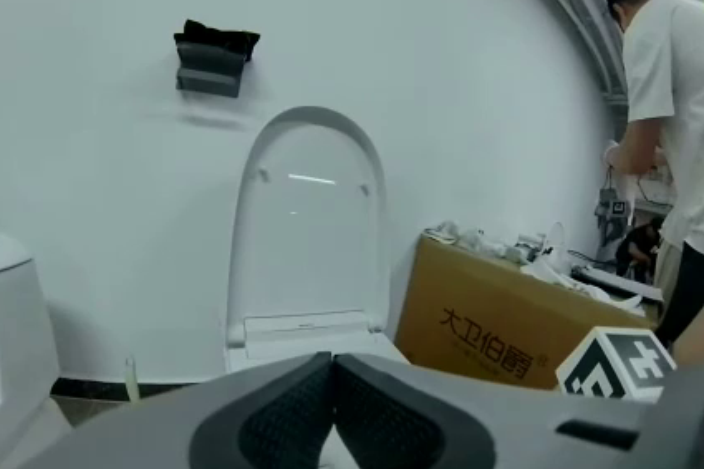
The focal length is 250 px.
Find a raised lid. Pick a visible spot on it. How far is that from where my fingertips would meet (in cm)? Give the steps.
Where the fingertips would meet: pixel (350, 348), depth ≈ 11.0 cm
Raised lid: pixel (307, 221), depth ≈ 57.7 cm
Ahead = object depth − fingertip depth = 57.7 − 11.0 = 46.7 cm
Right of the fingertips ≈ -6.9 cm
Down from the fingertips ≈ -8.2 cm
Total distance = √(ahead² + right² + down²) = √(46.7² + (-6.9)² + (-8.2)²) = 47.9 cm
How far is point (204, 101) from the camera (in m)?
0.595
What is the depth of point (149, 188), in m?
0.582
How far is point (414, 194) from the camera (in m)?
0.932
